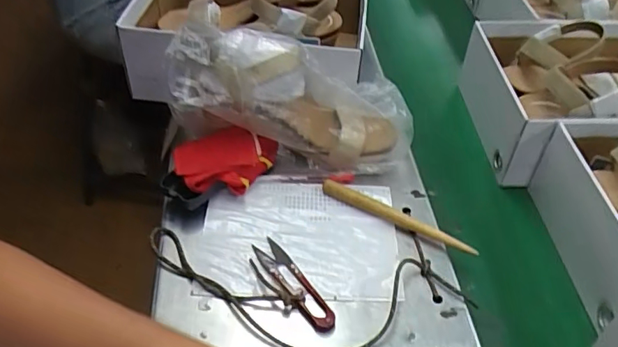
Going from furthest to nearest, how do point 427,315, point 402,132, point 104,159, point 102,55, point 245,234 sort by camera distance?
point 104,159 → point 102,55 → point 402,132 → point 245,234 → point 427,315

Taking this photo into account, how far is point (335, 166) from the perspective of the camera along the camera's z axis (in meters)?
0.621

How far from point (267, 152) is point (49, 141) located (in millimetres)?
1419

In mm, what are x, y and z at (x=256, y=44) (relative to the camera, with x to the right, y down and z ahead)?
(-57, -141, 578)

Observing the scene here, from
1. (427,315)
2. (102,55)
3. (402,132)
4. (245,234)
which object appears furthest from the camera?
(102,55)

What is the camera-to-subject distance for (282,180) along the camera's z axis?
61.7cm

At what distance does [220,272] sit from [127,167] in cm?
114.7

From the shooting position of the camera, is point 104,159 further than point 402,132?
Yes

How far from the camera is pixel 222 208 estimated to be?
0.585 meters

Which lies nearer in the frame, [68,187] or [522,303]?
[522,303]

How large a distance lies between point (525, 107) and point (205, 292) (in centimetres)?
42.8

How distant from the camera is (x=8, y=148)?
1.863 metres

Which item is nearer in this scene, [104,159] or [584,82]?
[584,82]

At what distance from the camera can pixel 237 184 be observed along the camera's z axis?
1.914ft

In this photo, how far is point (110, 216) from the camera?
164.8 cm

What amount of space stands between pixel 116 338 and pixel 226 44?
338 millimetres

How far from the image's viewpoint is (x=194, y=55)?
0.559 m

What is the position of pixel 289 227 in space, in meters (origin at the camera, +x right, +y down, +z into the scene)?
(-0.021, 0.058, 0.570)

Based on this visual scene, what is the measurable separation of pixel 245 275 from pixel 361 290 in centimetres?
11.4

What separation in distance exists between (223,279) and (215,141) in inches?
6.90

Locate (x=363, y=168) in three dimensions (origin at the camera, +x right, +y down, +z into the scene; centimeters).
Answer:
(6.3, -0.5, 61.4)

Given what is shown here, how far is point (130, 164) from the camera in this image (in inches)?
61.37

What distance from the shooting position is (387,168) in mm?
615
